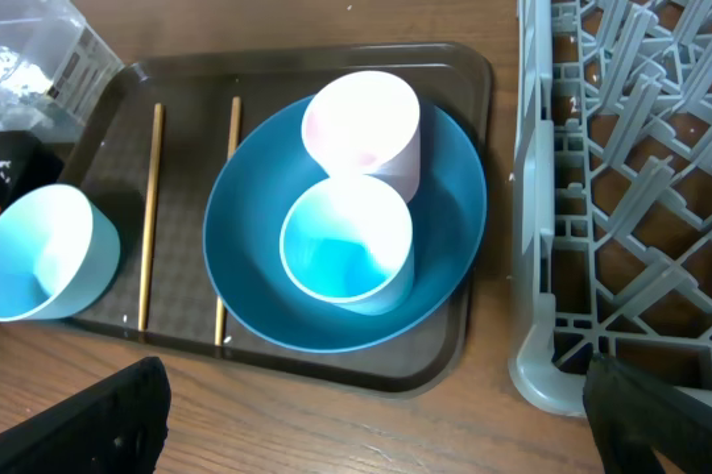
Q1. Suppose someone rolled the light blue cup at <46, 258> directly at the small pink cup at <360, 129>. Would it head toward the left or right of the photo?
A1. Right

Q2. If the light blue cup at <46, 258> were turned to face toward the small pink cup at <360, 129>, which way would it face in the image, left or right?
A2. Right

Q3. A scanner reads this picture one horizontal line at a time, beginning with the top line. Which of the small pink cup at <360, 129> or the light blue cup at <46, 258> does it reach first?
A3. The small pink cup

